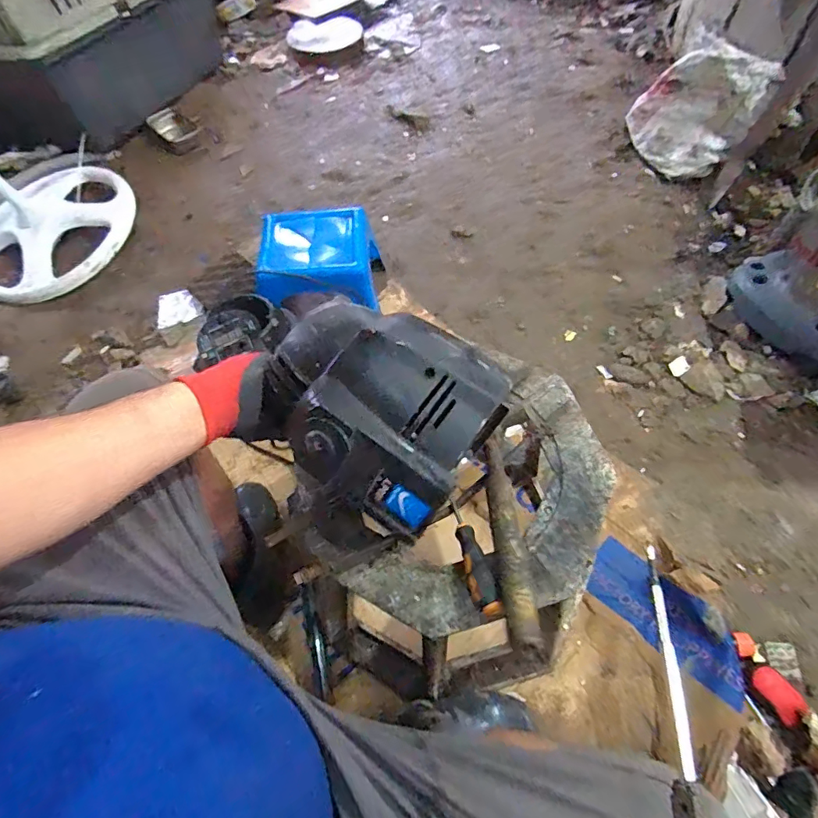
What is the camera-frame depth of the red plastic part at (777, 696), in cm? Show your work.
Opposite edges: (756, 667), (801, 723)
True size across the view ~ 11.1 cm
Size in the image = sqrt((801 - 756)**2 + (723 - 667)**2) = 72 px
Focal length ~ 480 px
Distance from the camera = focal length * true size / size in the image = 480 * 11.1 / 72 = 74.0 cm
